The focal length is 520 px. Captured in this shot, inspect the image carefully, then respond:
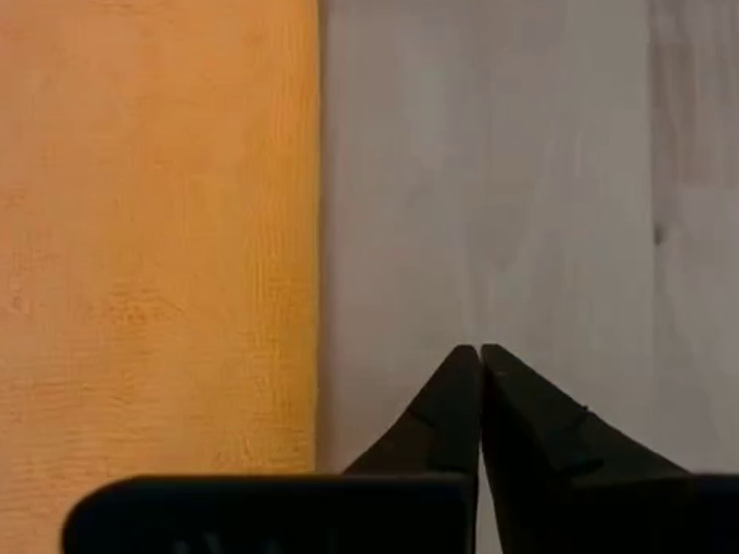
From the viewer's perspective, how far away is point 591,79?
0.144 m

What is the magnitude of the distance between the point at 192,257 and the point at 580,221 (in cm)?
10.4

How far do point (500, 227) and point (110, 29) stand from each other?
12.1cm

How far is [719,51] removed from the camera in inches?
5.65

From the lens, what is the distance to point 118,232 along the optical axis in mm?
142

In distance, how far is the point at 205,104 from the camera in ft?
0.482

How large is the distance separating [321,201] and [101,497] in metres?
0.111

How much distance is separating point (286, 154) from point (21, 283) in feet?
0.246

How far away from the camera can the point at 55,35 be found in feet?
0.499

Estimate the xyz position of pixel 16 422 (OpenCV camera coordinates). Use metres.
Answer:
(-0.086, 0.036, 0.136)

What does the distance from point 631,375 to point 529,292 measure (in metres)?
0.035

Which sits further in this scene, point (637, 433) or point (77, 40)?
point (77, 40)

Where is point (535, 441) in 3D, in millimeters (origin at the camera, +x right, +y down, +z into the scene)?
(21, 21, 63)

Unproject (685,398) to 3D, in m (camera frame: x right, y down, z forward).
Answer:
(0.084, 0.032, 0.128)

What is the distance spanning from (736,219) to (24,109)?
198 millimetres

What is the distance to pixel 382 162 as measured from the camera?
0.143 m

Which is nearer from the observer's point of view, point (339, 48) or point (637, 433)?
point (637, 433)

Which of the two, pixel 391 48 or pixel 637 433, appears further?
pixel 391 48

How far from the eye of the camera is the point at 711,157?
0.139 meters

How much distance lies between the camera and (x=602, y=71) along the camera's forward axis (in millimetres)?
144

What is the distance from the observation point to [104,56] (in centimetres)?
15.0
